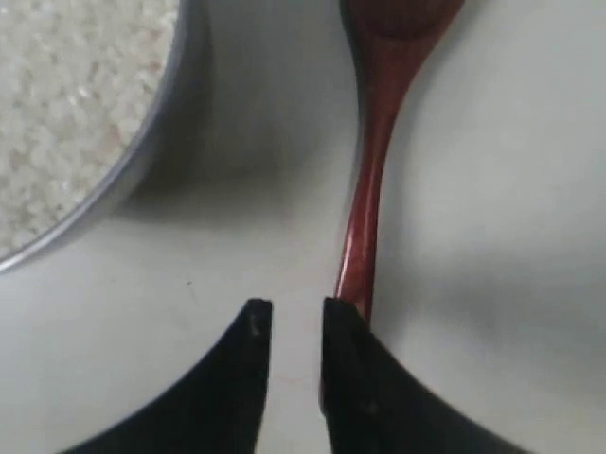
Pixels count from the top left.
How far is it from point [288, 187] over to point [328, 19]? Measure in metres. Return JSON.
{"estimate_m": 0.059}
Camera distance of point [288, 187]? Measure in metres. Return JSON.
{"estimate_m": 0.162}
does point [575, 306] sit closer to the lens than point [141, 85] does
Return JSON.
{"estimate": false}
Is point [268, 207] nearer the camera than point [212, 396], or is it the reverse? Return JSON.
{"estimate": "point [212, 396]"}
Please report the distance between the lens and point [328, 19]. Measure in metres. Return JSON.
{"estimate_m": 0.161}
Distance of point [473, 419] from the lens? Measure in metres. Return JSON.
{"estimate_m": 0.163}
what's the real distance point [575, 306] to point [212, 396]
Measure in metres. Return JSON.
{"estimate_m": 0.140}
